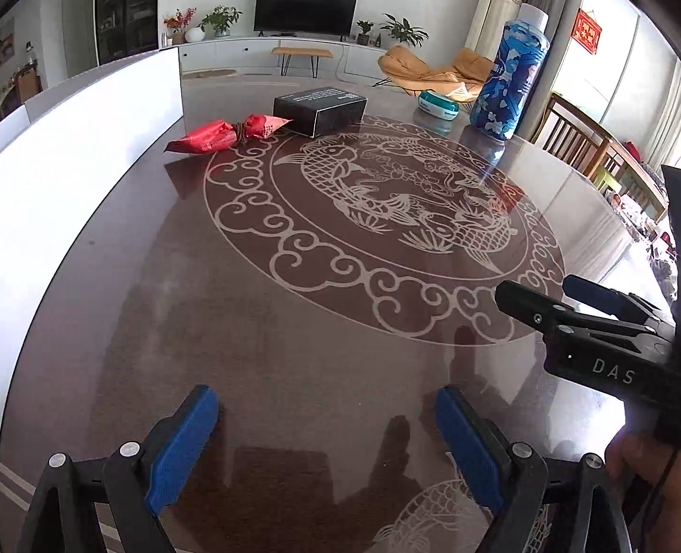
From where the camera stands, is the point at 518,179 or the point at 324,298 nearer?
the point at 324,298

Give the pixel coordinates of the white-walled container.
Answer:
[46,179]

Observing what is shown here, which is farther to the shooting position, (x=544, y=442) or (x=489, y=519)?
(x=544, y=442)

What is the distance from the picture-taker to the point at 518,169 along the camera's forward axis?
0.376 m

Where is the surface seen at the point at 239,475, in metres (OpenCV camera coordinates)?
(-0.042, 0.083, 0.096)

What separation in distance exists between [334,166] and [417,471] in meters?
0.238

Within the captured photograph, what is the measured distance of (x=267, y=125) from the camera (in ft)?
0.811

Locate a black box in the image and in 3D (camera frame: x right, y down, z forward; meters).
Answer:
(320, 109), at (-0.018, -0.168, 0.256)

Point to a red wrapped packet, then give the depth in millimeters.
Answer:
(223, 134), 231 millimeters

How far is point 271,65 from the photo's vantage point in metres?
2.077

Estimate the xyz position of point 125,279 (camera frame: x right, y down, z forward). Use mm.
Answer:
(-130, -2, 143)

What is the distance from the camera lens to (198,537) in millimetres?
73

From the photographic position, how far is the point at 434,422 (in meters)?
0.126

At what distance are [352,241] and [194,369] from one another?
12.4cm

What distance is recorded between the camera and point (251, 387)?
0.400 feet

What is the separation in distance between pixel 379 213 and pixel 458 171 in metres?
0.153

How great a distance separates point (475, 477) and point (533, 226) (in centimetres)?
29.0

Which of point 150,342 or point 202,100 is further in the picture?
point 202,100

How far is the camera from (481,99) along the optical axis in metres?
0.410

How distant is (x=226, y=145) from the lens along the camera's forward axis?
23.8cm
